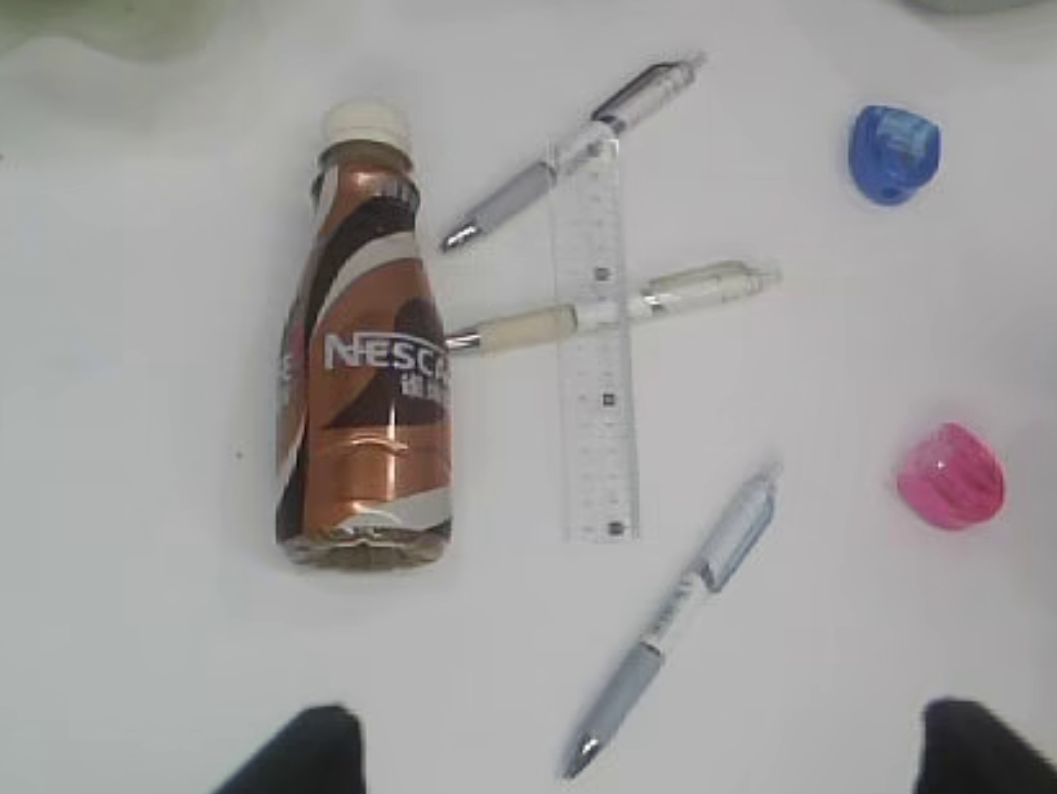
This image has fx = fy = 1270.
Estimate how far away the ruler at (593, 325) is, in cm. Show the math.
True size ≈ 16.5 cm
Edge pixels: (586, 133), (603, 542)
Size in the image = √((603 − 586)² + (542 − 133)²) = 409 px
Depth = focal length × true size / size in the image = 1270 × 16.5 / 409 = 51.2 cm
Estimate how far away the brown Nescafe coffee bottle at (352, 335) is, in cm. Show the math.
True size ≈ 5.0 cm
Edge pixels: (287, 335), (442, 335)
Size in the image = 442 − 287 = 155 px
Depth = focal length × true size / size in the image = 1270 × 5.0 / 155 = 41.0 cm
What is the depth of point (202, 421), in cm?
44.4
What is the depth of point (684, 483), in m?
0.490
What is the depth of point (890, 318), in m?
0.537
